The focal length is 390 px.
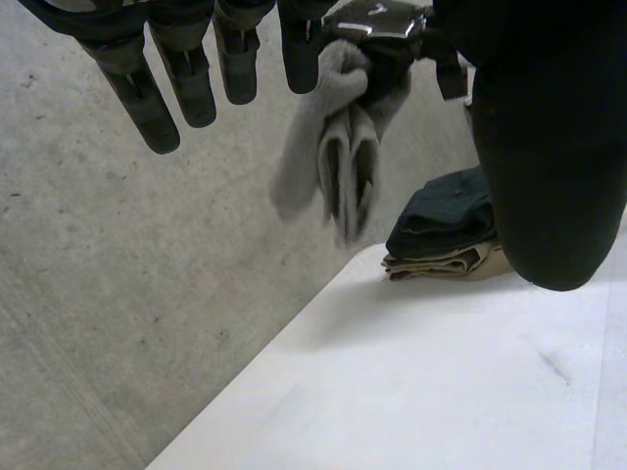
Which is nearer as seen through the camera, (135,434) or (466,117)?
(135,434)

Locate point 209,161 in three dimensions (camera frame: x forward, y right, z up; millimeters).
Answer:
(740, -203, 149)

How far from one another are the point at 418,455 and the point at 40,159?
61.7 cm

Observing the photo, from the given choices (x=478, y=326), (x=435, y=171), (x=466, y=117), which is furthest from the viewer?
(x=466, y=117)

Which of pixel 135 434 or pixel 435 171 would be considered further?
pixel 435 171

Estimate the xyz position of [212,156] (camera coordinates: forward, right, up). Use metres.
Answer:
(0.747, -0.199, 0.160)

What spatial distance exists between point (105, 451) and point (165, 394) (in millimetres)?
105

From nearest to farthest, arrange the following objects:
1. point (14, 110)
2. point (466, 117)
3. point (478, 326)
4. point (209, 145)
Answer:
point (478, 326) → point (14, 110) → point (209, 145) → point (466, 117)

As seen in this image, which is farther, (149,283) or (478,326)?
(149,283)

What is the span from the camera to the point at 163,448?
0.584 m

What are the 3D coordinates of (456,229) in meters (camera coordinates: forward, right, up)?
(0.574, 0.212, 0.013)

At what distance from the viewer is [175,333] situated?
0.633 m

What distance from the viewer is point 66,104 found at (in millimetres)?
590

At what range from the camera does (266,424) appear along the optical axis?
1.629 ft

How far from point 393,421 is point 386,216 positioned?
750mm

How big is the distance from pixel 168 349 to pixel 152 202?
24.6 centimetres

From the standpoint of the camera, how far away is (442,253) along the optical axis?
0.588 meters

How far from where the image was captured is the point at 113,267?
589 mm

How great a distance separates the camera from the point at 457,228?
1.876 ft

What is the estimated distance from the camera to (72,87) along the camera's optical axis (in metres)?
0.601

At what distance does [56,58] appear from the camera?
0.593 metres

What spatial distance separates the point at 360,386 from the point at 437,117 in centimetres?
120.7

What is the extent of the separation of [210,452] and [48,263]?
0.343 metres
